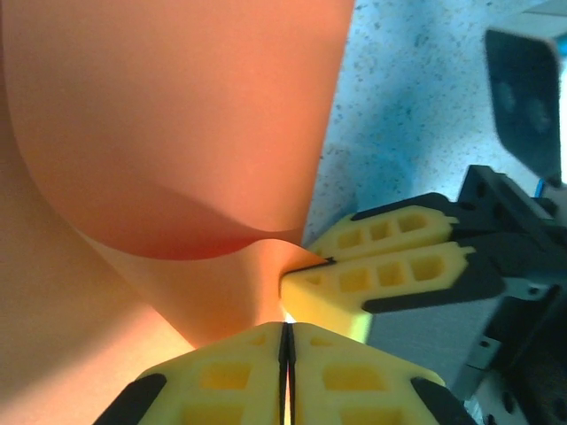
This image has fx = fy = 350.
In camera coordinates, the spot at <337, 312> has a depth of 10.7cm.
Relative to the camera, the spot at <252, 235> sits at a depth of 11.8cm.
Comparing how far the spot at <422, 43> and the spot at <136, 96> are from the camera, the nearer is the spot at <136, 96>.
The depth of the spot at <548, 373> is 10.1cm.
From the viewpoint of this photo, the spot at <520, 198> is 12.4cm away.
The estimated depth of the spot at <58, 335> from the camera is 8.2cm.
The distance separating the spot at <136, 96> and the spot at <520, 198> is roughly 13.0cm.
